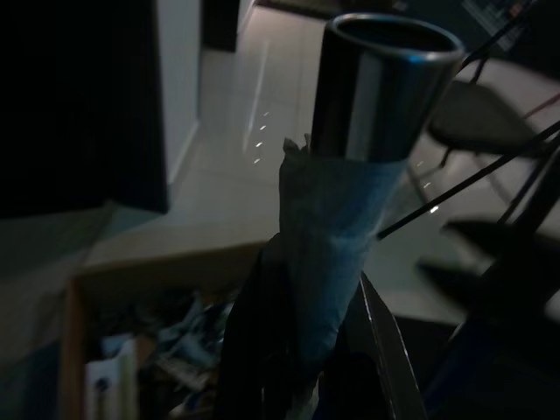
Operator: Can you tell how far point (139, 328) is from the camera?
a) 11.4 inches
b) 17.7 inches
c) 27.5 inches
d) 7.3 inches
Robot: c
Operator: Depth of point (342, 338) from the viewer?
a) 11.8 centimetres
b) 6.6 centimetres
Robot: b
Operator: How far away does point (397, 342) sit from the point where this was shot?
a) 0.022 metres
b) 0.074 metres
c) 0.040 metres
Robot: b
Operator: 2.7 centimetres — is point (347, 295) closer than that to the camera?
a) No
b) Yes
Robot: a
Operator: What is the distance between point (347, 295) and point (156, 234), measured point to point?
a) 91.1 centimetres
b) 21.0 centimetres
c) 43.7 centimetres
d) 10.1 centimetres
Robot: a
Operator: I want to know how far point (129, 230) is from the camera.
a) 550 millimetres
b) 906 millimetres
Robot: b
